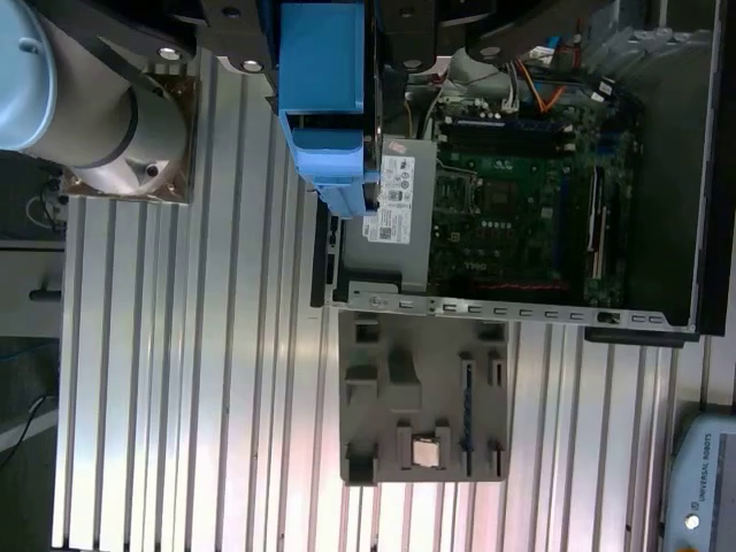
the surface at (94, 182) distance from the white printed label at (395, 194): 36.4 centimetres
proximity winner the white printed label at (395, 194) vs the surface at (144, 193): The white printed label at (395, 194)
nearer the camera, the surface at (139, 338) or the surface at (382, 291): The surface at (382, 291)
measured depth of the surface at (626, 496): 57.1 centimetres
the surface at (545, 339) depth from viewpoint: 56.8 centimetres
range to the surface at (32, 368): 145.9 centimetres
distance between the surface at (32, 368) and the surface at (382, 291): 155.8 centimetres
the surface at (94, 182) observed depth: 52.7 centimetres
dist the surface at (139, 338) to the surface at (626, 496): 65.0 centimetres
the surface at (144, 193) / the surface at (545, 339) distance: 53.1 centimetres
